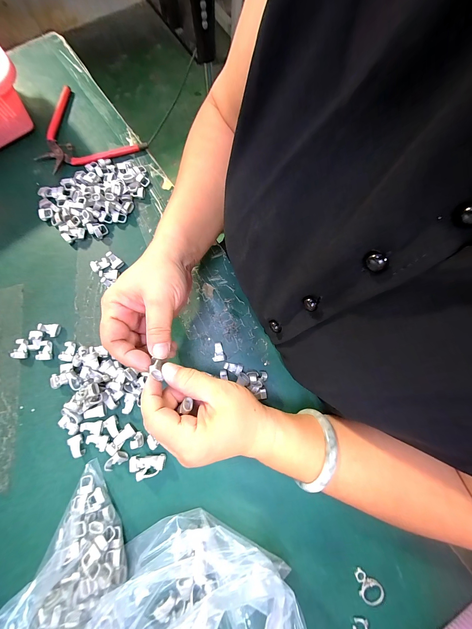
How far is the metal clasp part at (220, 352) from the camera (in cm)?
27.9
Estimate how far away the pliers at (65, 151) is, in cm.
33.5
